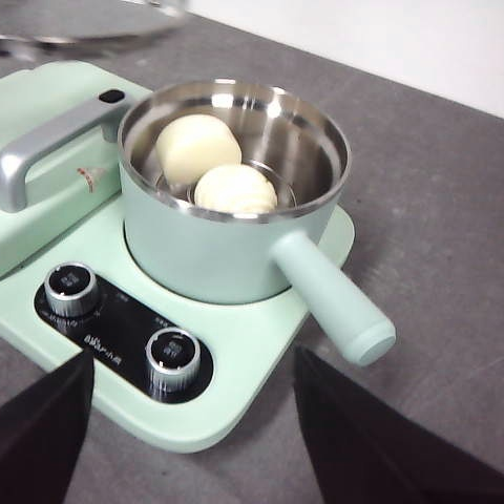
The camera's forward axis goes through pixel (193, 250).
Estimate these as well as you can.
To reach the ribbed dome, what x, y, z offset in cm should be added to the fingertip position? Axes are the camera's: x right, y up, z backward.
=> (2.8, 7.0, -18.8)
